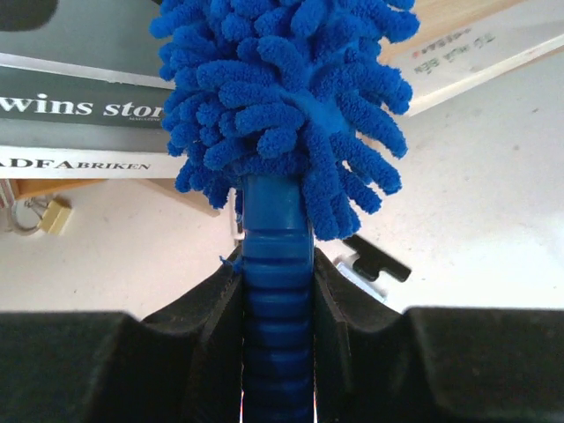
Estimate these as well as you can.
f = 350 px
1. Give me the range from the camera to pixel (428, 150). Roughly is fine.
49 cm
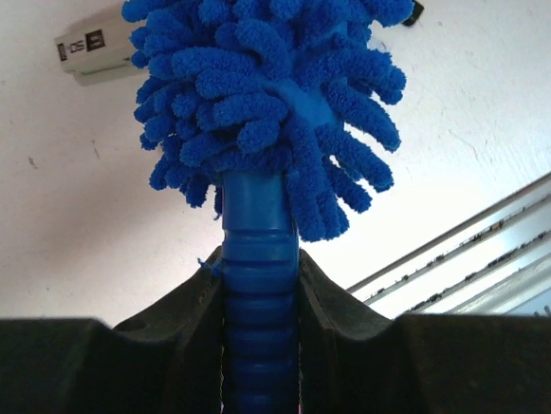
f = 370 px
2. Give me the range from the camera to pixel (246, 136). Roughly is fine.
10 cm
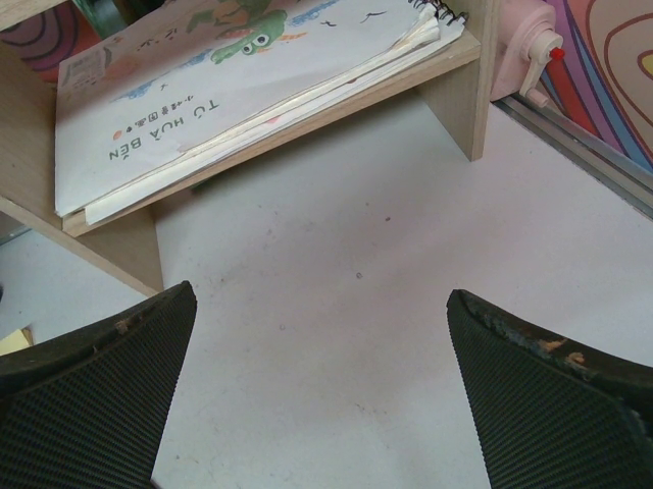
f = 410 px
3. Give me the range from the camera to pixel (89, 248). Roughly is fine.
30 cm
